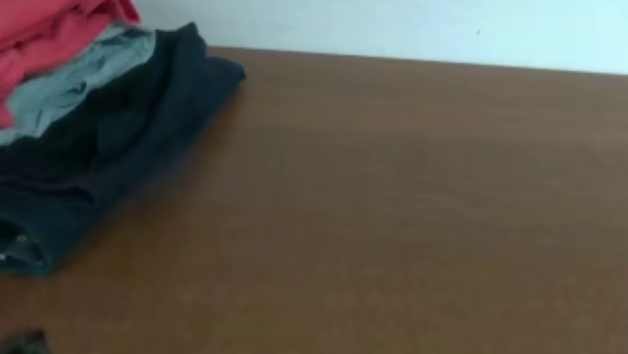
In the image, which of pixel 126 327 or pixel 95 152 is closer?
pixel 126 327

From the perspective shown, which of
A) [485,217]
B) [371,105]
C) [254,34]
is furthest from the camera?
[254,34]

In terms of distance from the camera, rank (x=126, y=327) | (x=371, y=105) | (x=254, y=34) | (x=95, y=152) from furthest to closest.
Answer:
(x=254, y=34) > (x=371, y=105) > (x=95, y=152) > (x=126, y=327)

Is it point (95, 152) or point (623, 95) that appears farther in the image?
point (623, 95)

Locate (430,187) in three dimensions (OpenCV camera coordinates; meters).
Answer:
(0.081, 0.007, 0.440)

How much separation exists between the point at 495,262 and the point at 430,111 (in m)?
0.188

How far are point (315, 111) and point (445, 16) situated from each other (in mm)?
174

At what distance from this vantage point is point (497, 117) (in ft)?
1.740

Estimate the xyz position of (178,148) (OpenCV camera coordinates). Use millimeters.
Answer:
(-91, -20, 443)

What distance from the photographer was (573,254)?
384 millimetres

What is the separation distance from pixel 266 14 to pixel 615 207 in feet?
1.172

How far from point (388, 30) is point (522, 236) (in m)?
0.283

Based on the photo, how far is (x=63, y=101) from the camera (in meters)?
0.424

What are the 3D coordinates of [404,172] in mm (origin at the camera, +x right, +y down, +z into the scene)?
(66, -4, 456)

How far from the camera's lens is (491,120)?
1.716 feet

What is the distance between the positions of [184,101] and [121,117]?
0.051 meters

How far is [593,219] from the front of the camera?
0.415 metres

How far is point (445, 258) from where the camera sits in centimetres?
38.0

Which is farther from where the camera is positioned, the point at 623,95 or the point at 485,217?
the point at 623,95

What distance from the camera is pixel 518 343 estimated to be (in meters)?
0.325

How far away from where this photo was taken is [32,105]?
0.411m

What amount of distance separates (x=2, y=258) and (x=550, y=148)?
38.0 cm

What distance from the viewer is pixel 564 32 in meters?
0.595
